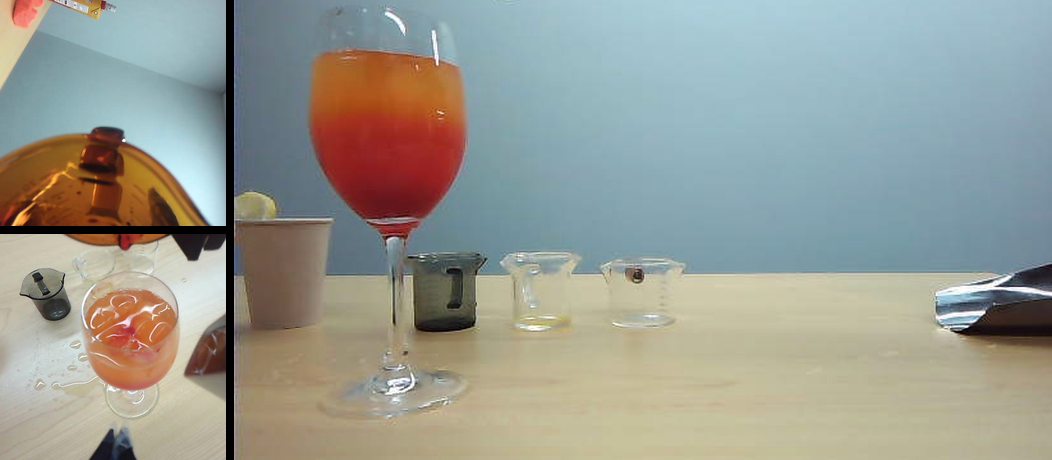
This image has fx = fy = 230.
Query: How distant is the goblet at (130, 342) from the gripper fingertips? Use m. Tell me briefly.
Result: Approximately 0.082 m.
